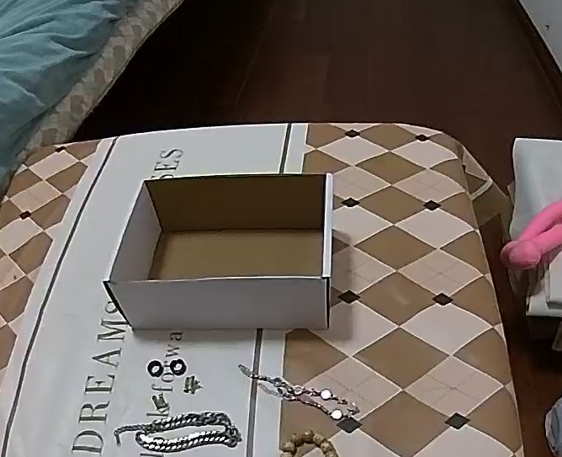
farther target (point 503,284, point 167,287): point 503,284
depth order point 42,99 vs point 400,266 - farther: point 42,99
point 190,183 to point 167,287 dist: 0.12 metres
